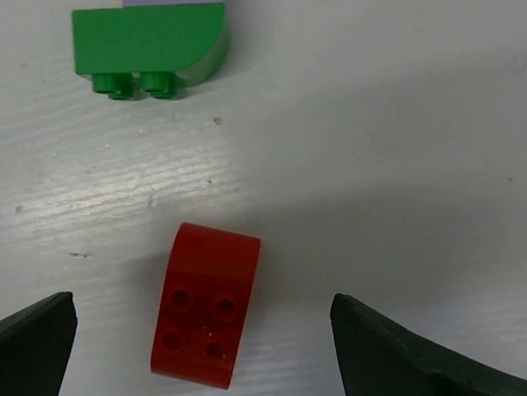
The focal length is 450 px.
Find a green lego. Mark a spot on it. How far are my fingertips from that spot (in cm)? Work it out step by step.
Where the fingertips would meet: pixel (201, 307), depth: about 14.9 cm
Green lego: pixel (169, 47), depth: about 13.9 cm
Forward = object depth - fingertip depth = 13.9 - 14.9 = -1.0 cm
Right of the fingertips: about -1.0 cm
Down from the fingertips: about -8.1 cm
Total distance = sqrt(forward^2 + right^2 + down^2) = sqrt((-1.0)^2 + (-1.0)^2 + (-8.1)^2) = 8.2 cm
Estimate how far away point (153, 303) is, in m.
0.185
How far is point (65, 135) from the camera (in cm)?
17.7
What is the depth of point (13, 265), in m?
0.187
